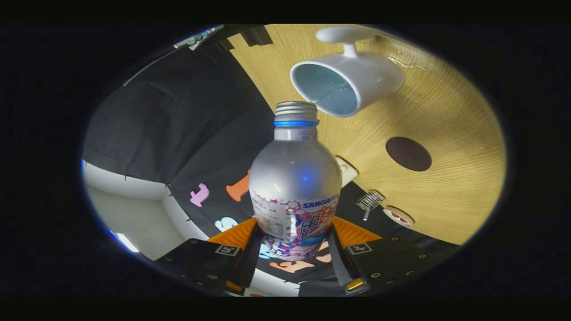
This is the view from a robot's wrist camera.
In camera coordinates, the dark round coaster located at (408, 154) has a depth of 6in.
The estimated depth of the point at (378, 192) from the camera is 16in.
The photo places the point at (217, 220) at a depth of 30in.
Along the camera's viewing axis, the bottle located at (294, 178) is 3in out.
The range from the camera to the point at (170, 122) is 19in.
